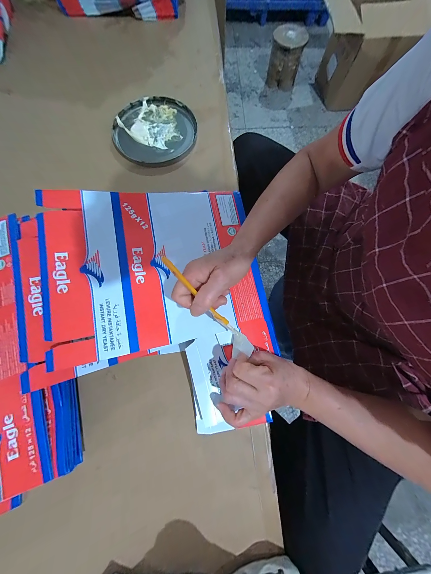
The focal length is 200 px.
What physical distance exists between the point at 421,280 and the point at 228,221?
0.26 m

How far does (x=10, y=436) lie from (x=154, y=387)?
0.16 metres

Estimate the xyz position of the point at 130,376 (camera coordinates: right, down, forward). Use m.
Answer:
(-0.126, 0.134, 0.304)

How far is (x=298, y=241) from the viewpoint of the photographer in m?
0.43

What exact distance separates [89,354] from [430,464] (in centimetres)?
40.7

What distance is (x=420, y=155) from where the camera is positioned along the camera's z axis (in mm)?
167

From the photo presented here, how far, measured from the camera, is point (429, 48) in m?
0.16

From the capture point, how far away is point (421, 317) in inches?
6.57

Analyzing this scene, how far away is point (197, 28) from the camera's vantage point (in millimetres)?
594

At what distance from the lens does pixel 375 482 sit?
0.27m

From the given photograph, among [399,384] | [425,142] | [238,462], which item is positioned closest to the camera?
[425,142]

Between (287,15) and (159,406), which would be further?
(287,15)

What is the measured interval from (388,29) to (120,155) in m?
2.02

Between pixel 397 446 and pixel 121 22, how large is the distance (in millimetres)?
997

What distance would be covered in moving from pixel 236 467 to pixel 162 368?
170 mm

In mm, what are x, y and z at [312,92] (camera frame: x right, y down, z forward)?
(735, -1480, 1468)

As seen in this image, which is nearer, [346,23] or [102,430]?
[102,430]

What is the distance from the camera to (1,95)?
1.429 ft

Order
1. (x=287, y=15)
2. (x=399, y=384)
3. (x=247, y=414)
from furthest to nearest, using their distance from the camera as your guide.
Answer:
(x=287, y=15), (x=399, y=384), (x=247, y=414)

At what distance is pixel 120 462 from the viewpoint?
10.95 inches

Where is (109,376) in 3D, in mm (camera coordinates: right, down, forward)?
(-155, 132, 301)

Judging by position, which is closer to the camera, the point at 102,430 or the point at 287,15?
the point at 102,430

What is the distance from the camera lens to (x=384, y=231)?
19.6 cm
